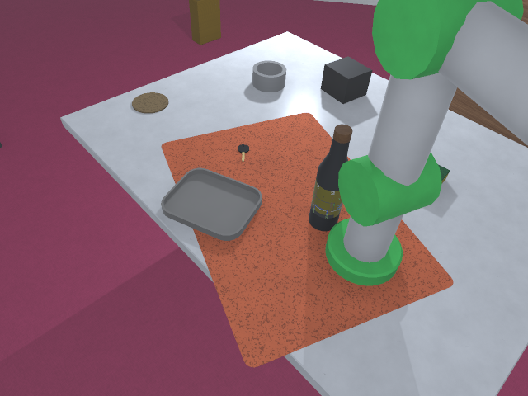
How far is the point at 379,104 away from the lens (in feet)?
3.758

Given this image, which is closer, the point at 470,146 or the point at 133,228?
the point at 470,146

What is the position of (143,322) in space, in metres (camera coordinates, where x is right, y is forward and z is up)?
(-0.424, 1.401, -0.436)

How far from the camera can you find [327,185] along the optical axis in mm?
719

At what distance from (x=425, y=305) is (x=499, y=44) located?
18.52 inches

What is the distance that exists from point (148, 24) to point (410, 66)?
3079mm

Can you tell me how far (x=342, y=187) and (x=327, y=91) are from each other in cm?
59.8

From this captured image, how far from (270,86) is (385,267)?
0.656 m

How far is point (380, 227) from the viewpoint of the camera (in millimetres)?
648

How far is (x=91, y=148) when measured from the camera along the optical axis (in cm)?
95.6

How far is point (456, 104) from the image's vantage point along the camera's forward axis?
1.617m

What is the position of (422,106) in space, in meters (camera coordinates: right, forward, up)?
(0.194, 0.488, 0.111)

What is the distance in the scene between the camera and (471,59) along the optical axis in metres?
0.396

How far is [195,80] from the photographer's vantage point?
1.193 m

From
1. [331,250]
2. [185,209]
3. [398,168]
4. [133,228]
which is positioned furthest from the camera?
[133,228]

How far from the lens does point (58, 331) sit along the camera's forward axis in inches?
53.74

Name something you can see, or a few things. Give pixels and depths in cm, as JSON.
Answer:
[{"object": "box", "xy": [346, 79], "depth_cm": 108.8}, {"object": "coaster", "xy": [150, 102], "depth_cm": 109.5}]

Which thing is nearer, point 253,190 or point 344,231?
point 344,231
